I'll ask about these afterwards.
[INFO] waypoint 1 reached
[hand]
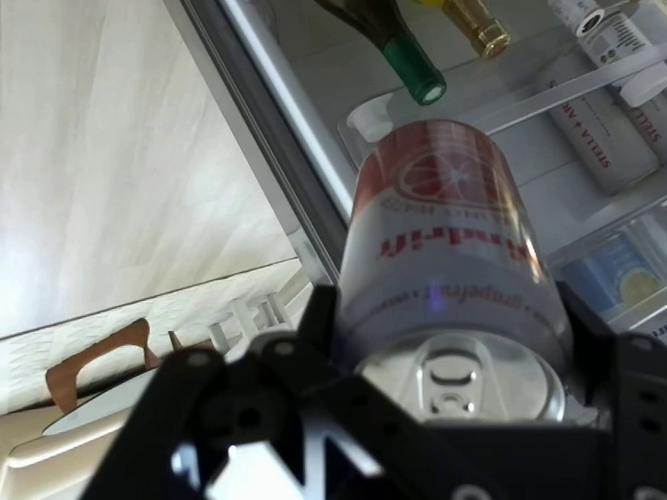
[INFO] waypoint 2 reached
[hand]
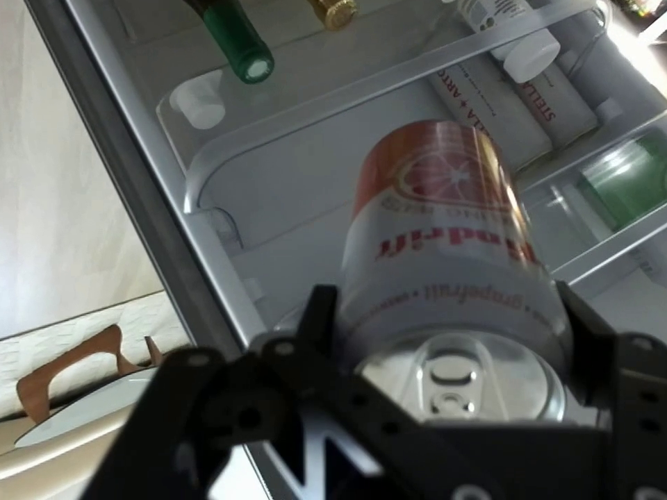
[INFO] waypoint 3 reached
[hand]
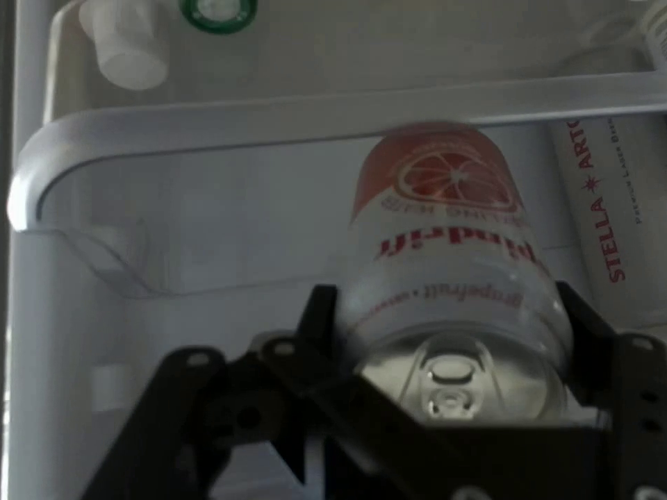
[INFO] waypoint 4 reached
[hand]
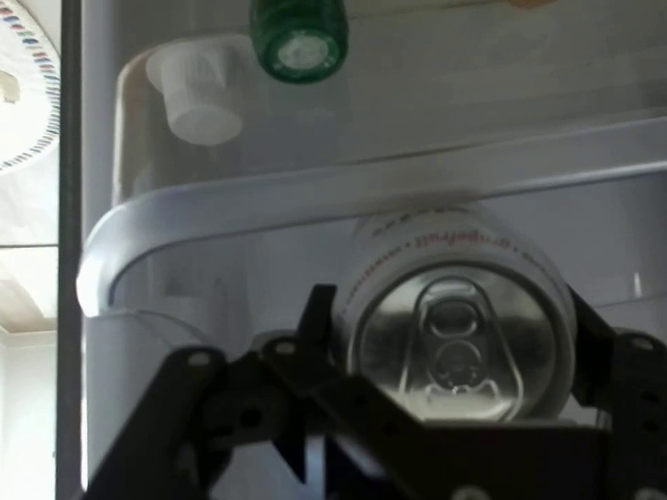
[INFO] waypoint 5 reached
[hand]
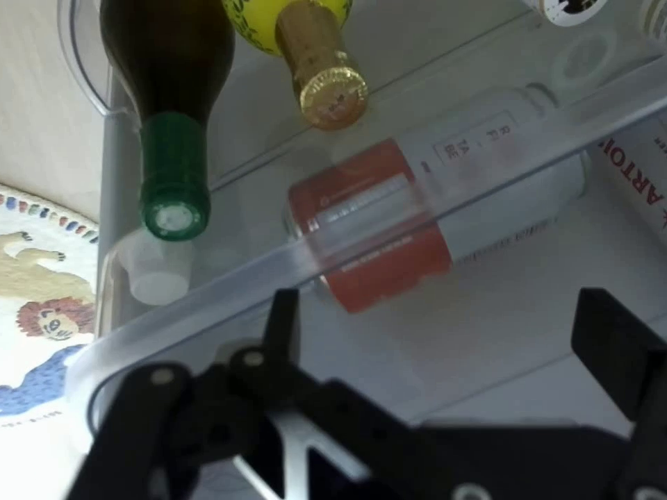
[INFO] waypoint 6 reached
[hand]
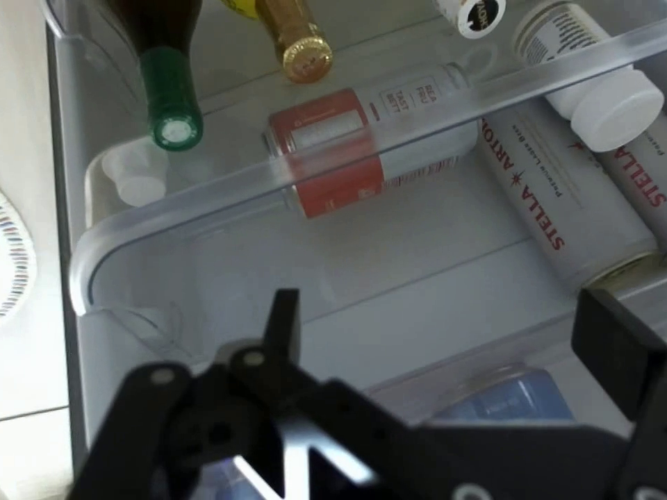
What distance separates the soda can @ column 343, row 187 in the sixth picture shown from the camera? 289 mm
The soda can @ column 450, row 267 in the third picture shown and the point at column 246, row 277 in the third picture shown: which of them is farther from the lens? the point at column 246, row 277 in the third picture shown
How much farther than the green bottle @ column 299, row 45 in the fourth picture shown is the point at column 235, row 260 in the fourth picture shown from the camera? 99 mm
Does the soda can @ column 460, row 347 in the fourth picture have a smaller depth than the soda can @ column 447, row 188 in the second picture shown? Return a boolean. true
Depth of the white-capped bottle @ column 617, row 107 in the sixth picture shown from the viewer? 273 mm
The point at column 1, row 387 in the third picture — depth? 214 mm
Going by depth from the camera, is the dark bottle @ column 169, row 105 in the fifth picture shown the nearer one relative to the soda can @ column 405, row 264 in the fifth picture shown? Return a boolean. false
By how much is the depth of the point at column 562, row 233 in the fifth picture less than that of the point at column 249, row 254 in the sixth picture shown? 102 mm
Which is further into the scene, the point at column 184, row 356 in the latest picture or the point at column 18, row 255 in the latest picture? the point at column 18, row 255 in the latest picture
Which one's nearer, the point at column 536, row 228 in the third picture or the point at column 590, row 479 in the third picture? the point at column 590, row 479 in the third picture
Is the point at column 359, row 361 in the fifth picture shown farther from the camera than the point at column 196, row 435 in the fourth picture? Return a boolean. true
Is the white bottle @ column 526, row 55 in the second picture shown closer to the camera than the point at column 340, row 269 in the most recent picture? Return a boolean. false
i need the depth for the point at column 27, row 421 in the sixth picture 2525 mm
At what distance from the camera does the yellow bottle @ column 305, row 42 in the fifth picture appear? 212 mm
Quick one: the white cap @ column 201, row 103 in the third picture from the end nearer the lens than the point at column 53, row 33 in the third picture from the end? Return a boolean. true
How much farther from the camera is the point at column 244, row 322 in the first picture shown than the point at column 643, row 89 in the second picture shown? 3521 mm
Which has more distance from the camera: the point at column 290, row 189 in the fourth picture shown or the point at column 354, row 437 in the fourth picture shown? the point at column 290, row 189 in the fourth picture shown
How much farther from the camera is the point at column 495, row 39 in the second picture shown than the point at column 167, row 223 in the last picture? 138 mm
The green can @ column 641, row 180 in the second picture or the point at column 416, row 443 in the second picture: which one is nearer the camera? the point at column 416, row 443 in the second picture
